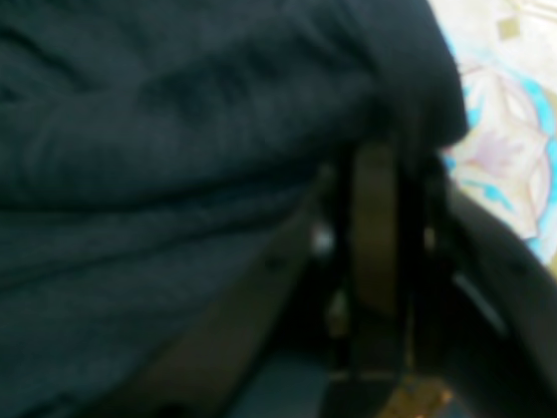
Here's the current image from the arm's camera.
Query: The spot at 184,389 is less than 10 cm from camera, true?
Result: Yes
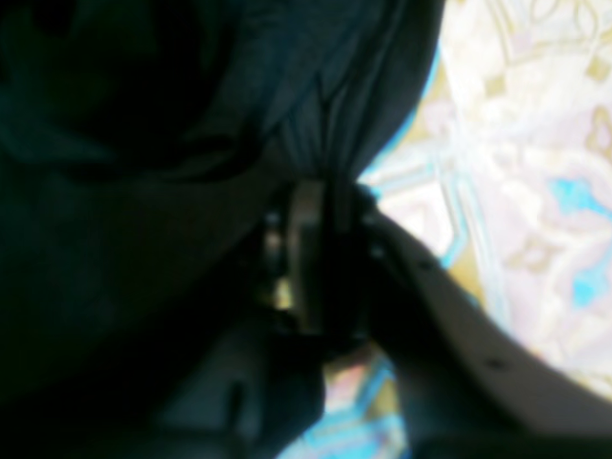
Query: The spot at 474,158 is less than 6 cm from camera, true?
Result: No
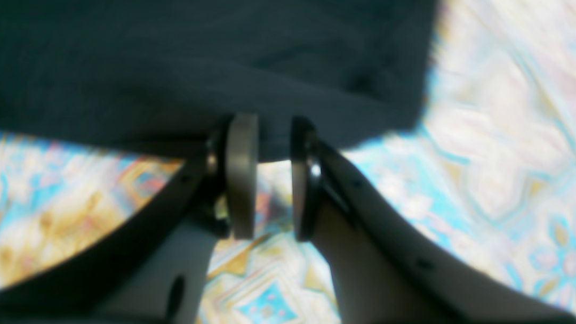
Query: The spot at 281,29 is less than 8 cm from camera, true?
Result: No
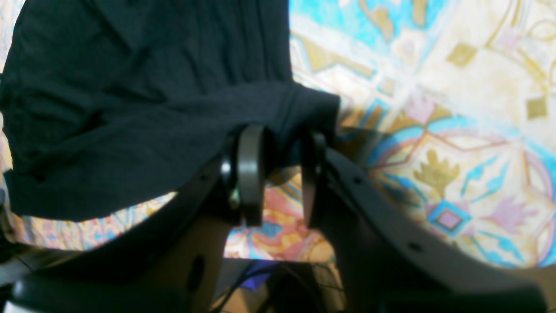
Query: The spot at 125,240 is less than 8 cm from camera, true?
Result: Yes
